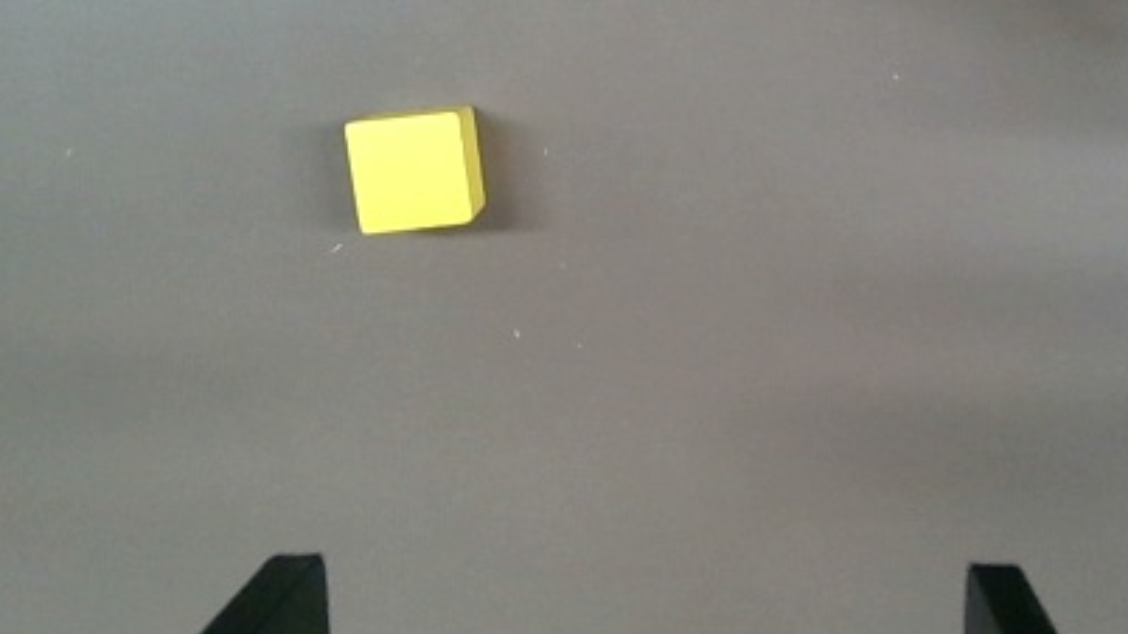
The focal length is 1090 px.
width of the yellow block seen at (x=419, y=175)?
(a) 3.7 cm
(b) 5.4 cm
b
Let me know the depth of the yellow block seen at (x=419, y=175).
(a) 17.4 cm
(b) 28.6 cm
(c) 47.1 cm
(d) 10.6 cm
c
